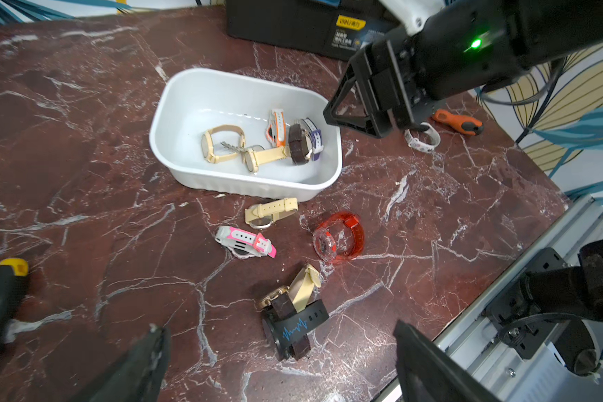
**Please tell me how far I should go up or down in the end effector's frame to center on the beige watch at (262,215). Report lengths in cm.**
6.4 centimetres down.

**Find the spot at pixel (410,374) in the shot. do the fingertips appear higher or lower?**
Higher.

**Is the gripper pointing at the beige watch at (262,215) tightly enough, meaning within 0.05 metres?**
No.

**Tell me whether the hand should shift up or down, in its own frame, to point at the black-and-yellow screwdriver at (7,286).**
Down.

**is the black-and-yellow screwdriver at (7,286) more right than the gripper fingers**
No.

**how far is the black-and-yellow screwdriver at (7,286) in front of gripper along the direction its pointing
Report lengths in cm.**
Approx. 10.8 centimetres.

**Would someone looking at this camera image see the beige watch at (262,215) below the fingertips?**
No.

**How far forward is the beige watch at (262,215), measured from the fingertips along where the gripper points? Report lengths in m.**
Approx. 0.202 metres.

